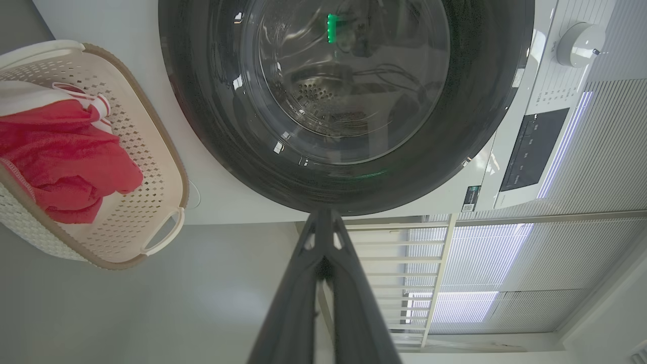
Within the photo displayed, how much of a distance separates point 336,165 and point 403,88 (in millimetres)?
161

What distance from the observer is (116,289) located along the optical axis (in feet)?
1.469

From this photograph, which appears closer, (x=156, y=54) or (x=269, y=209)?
(x=156, y=54)

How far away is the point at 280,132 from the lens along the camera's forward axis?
427 mm

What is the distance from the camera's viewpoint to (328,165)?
0.427 metres

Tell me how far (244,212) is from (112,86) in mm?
327

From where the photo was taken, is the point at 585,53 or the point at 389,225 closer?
the point at 585,53

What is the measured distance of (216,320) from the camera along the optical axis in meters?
0.754

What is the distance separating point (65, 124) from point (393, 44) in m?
0.453

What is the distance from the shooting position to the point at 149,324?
51.1 cm

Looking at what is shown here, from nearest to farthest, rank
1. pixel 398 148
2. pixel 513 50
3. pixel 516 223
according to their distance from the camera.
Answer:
pixel 513 50 → pixel 398 148 → pixel 516 223

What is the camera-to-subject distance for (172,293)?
58.6 centimetres

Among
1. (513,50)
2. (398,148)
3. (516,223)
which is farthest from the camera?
(516,223)

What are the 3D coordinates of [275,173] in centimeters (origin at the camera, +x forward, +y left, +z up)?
(42.7, 8.3, 0.6)

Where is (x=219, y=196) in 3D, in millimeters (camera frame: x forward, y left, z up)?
(536, 226, -43)

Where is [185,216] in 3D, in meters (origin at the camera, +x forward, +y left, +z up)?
(0.585, 0.329, -0.092)

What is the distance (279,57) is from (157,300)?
57.5 cm

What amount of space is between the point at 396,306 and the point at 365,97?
2170 mm

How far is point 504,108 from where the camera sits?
1.089 ft

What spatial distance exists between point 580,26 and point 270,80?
1.445 feet

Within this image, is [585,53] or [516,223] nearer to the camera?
[585,53]

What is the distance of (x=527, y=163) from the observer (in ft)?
1.378

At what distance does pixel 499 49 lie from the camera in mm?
298
